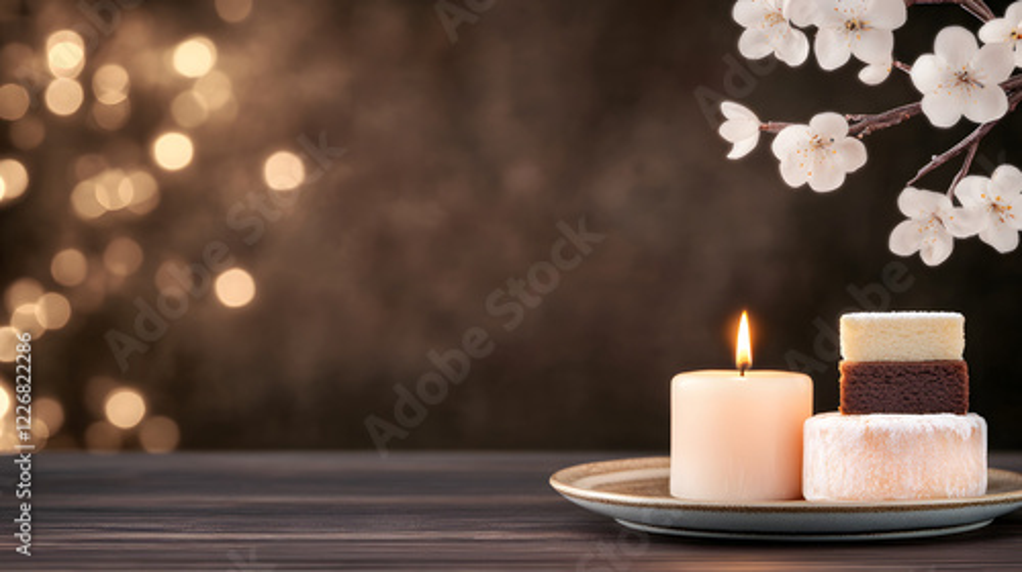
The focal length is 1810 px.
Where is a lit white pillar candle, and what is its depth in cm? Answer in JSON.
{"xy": [738, 432], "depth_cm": 74.8}
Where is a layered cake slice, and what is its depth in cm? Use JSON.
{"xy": [898, 415], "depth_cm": 73.0}
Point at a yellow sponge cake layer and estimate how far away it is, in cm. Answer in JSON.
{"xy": [902, 336], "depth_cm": 74.1}
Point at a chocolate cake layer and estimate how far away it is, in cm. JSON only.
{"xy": [904, 387], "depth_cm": 73.8}
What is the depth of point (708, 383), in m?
0.749
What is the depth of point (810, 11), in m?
0.711
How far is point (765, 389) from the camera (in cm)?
74.8
